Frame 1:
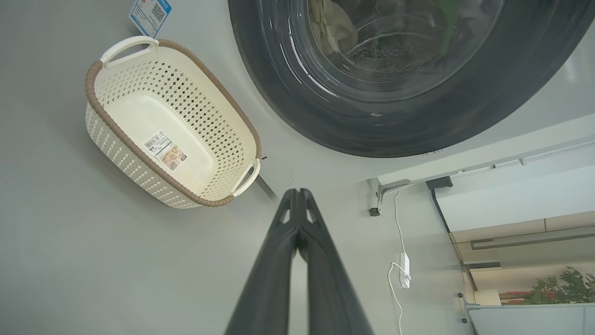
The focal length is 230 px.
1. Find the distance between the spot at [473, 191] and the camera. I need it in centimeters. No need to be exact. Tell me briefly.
The camera is 302 cm from the spot at [473, 191].
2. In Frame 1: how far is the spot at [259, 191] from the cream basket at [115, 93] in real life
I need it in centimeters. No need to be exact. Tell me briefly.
~41 cm
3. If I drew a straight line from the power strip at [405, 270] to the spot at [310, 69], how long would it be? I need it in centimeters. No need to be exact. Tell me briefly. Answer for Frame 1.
It's about 151 cm.
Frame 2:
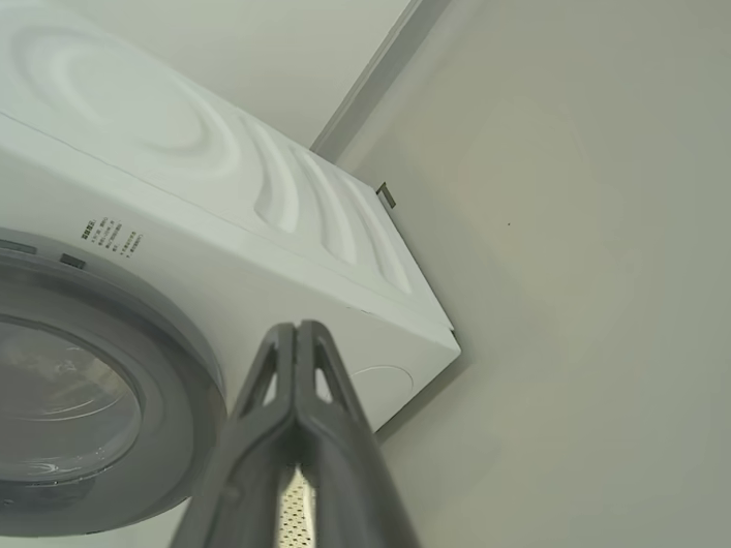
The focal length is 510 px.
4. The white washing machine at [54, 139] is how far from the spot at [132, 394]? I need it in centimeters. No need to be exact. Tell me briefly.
Approximately 29 cm.
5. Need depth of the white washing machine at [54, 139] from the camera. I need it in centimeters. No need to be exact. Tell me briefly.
That's 39 cm.
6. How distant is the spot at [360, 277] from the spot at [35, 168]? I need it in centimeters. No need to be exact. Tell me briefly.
Roughly 35 cm in a straight line.
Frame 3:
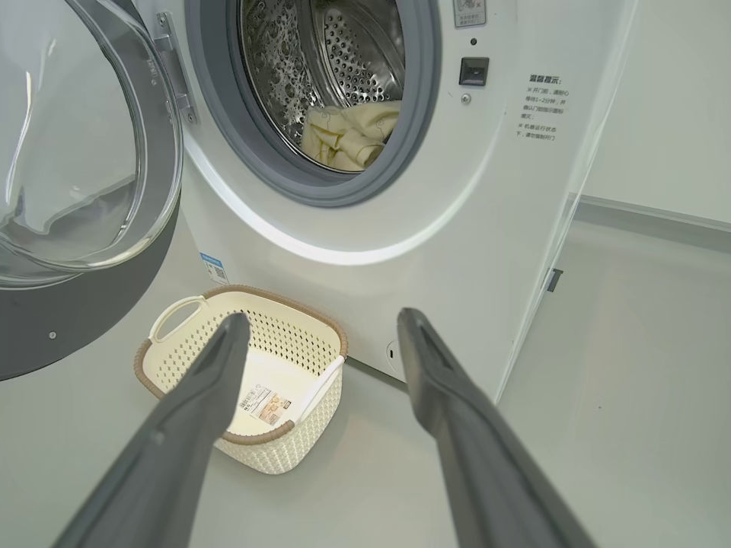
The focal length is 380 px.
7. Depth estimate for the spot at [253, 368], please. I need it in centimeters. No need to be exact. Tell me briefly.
That's 67 cm.
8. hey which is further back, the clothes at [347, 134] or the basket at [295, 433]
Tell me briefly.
The clothes are deeper.
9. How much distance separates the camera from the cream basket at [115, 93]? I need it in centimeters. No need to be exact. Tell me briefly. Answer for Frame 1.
Its depth is about 42 cm.
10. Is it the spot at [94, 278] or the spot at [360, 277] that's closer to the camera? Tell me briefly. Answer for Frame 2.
The spot at [94, 278] sits closer.
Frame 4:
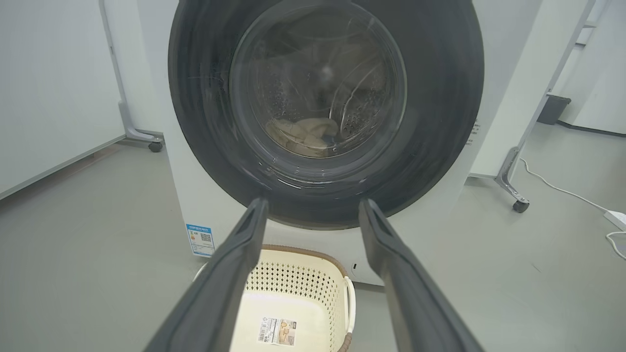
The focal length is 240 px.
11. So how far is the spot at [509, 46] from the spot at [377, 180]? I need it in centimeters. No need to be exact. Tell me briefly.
That's roughly 28 cm.
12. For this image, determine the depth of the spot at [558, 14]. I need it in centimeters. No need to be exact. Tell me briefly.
It's roughly 81 cm from the lens.
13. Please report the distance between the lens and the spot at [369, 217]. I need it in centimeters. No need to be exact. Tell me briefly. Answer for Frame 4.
Looks like 9 cm.
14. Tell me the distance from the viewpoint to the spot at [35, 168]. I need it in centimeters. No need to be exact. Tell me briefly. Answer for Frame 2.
About 37 cm from the camera.
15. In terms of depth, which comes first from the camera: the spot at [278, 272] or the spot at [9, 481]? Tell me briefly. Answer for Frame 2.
That would be the spot at [278, 272].
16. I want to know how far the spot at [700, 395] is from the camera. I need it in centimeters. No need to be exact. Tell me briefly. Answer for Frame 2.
Estimated at 45 cm.
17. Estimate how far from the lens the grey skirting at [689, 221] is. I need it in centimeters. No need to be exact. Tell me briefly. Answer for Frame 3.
I'd say 87 cm.
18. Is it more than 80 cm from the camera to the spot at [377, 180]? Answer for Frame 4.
no
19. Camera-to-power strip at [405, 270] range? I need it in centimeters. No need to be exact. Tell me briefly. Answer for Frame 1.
Somewhere near 145 cm.
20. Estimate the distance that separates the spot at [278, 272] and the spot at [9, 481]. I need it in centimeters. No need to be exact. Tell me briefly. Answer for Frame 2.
Estimated: 47 cm.
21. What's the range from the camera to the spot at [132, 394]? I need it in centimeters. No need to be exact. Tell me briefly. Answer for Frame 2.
It's about 55 cm away.
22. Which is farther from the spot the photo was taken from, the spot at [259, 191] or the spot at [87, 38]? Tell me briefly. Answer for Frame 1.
The spot at [259, 191] is the more distant one.
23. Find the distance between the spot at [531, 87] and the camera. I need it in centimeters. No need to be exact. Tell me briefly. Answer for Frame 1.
Somewhere near 29 cm.
